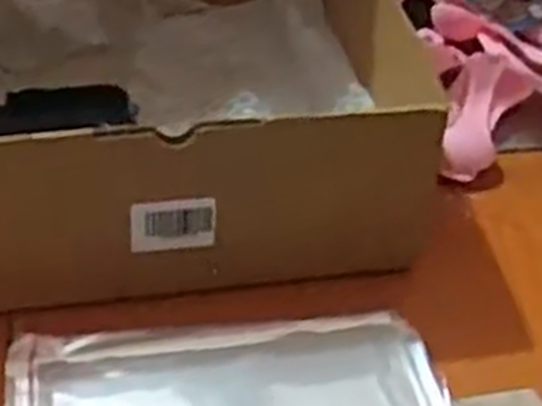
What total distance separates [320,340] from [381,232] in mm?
87

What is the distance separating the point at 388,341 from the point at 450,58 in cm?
27.4

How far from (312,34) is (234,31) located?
0.051 meters

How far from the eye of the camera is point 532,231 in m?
0.578

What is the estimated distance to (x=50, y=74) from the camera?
2.139ft

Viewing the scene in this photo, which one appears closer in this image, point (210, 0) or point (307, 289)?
point (307, 289)

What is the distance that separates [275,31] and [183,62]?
2.54 inches

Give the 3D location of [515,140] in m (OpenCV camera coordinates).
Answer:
(0.146, -0.037, 0.630)

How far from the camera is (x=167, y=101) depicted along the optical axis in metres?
0.635

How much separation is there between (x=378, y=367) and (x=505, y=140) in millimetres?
209

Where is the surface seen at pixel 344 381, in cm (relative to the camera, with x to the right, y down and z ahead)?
(3.3, 8.1, 47.3)

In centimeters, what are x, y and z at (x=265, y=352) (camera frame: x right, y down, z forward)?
(-0.3, 7.0, 48.3)

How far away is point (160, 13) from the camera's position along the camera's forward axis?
692 mm

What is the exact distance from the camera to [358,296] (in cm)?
55.7

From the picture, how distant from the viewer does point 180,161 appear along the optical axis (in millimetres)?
525

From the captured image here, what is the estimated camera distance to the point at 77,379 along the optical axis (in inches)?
18.10

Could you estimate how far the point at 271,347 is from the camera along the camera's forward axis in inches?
19.07

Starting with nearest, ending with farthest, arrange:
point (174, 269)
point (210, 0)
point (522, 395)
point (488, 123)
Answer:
point (522, 395), point (174, 269), point (488, 123), point (210, 0)

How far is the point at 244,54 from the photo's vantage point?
0.668 metres

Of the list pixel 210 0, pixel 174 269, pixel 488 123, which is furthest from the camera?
pixel 210 0

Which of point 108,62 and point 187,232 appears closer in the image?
point 187,232

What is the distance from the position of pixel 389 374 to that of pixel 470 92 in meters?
0.235

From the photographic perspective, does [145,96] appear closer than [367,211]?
No
